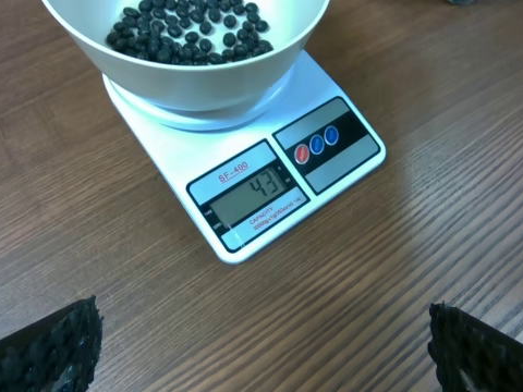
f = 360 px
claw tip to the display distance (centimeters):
15.3
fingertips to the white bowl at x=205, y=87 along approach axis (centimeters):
12.3
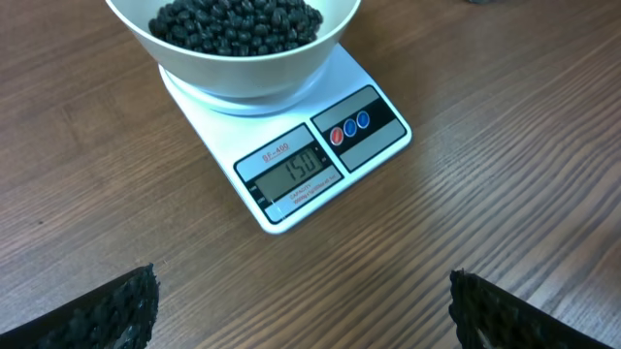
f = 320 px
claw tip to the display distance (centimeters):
15.2
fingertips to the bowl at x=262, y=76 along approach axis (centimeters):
12.4
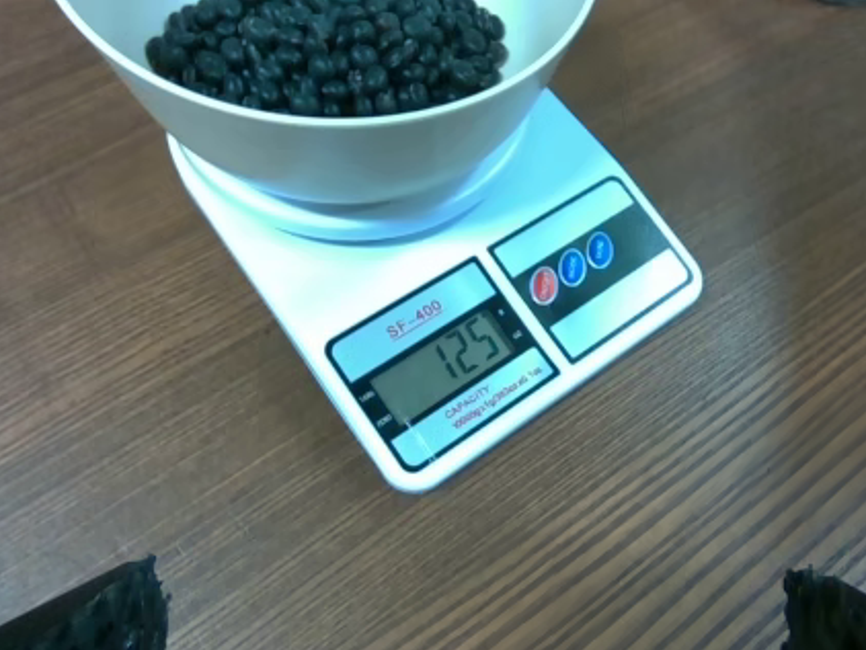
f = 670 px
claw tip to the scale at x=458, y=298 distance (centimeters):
16.5
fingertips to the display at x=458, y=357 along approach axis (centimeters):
14.8
